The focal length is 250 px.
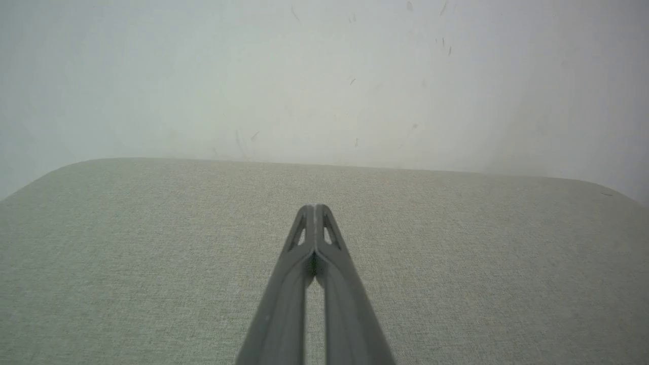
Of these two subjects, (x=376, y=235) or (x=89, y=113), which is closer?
(x=376, y=235)

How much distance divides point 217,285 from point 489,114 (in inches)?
24.44

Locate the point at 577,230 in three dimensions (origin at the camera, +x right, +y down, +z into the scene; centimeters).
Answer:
(32.6, 6.9, 30.4)

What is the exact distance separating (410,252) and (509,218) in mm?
166

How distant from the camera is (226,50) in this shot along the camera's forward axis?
0.46 m

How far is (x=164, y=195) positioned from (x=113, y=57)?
341 millimetres

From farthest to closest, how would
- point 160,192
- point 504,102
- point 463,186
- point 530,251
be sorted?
1. point 504,102
2. point 463,186
3. point 160,192
4. point 530,251

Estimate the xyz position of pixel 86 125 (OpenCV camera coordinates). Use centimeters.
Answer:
(-51.1, -11.1, 52.5)

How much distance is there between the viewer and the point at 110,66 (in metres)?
0.46

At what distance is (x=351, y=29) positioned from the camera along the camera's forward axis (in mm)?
449

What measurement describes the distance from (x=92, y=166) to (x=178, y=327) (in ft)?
1.21

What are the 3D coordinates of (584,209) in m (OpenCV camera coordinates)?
(0.391, 0.048, 0.354)

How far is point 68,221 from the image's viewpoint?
0.27 metres

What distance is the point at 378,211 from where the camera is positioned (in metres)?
0.31

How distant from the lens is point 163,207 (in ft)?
0.97

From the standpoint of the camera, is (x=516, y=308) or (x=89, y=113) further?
(x=89, y=113)

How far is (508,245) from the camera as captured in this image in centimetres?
27.2

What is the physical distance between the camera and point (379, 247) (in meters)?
0.26

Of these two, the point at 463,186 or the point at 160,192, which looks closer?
the point at 160,192

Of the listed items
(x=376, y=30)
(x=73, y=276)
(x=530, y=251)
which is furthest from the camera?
(x=376, y=30)

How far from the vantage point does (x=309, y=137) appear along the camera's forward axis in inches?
22.15

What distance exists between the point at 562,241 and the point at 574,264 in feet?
0.13

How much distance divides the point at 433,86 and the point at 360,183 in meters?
0.30
